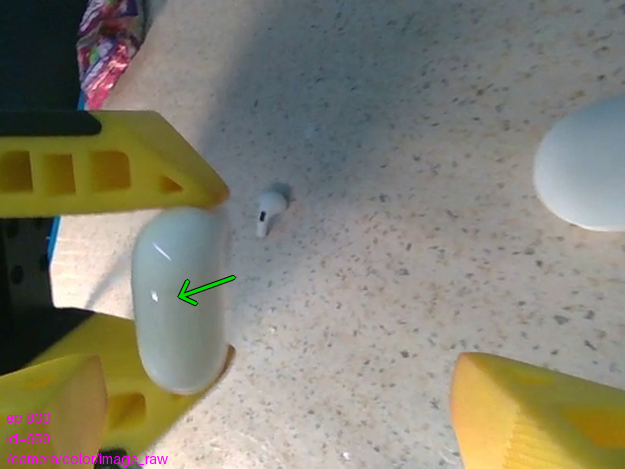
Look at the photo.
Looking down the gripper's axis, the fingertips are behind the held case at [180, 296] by 0.9 in.
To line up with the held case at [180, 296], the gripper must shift left.
